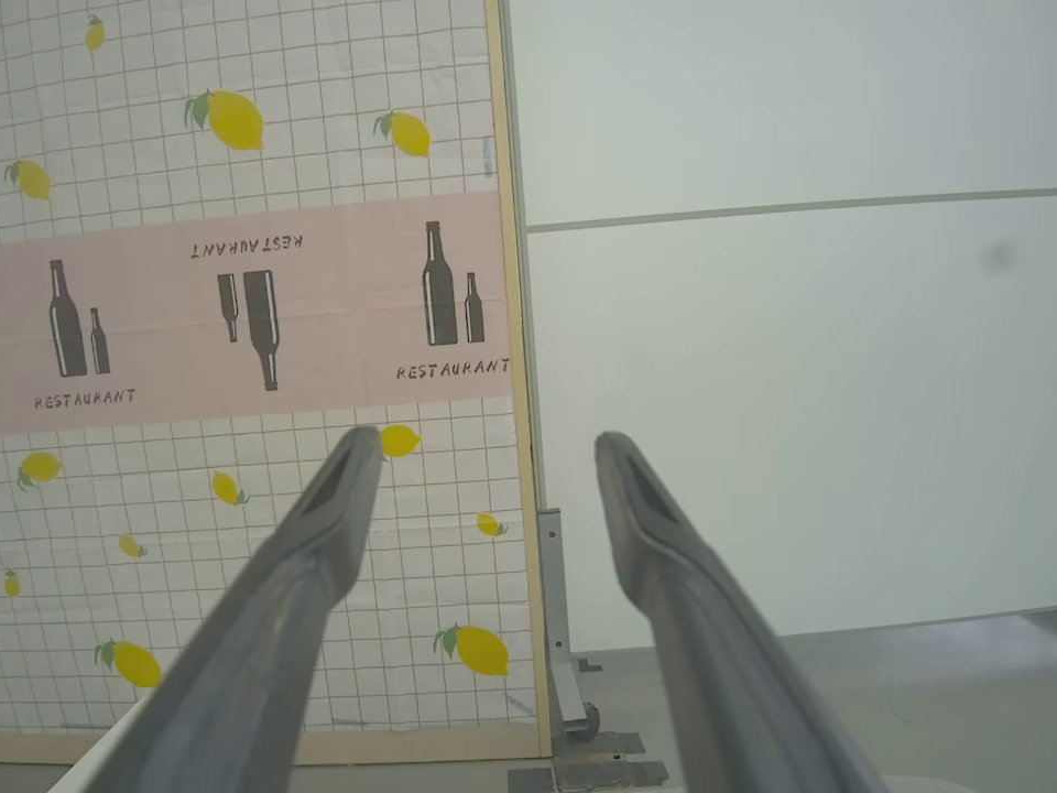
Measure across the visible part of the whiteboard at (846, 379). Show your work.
Actual size ≈ 73.9 cm
Endpoints: (833, 209), (866, 625)
Size in pixels = √((866 - 833)² + (625 - 209)²) = 417 px
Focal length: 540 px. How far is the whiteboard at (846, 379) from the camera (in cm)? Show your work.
Distance = focal length × actual size / size in pixels = 540 × 73.9 / 417 = 95.7 cm
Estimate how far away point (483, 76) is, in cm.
73.7
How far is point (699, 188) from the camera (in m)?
0.896
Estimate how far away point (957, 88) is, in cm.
85.8
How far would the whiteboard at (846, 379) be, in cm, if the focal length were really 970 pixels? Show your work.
Distance = focal length × actual size / size in pixels = 970 × 73.9 / 417 = 171.9 cm
